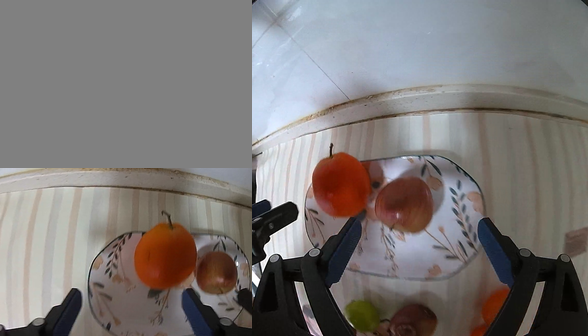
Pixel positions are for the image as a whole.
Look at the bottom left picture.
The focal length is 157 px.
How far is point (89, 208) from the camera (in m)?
0.25
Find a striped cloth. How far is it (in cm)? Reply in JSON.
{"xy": [27, 253], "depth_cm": 22.6}
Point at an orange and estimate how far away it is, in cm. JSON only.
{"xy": [165, 256], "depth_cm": 16.0}
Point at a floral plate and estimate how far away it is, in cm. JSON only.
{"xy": [119, 311], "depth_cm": 21.5}
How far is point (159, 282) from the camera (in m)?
0.17
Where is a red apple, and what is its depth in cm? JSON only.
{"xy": [216, 272], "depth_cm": 17.8}
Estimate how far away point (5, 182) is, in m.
0.20
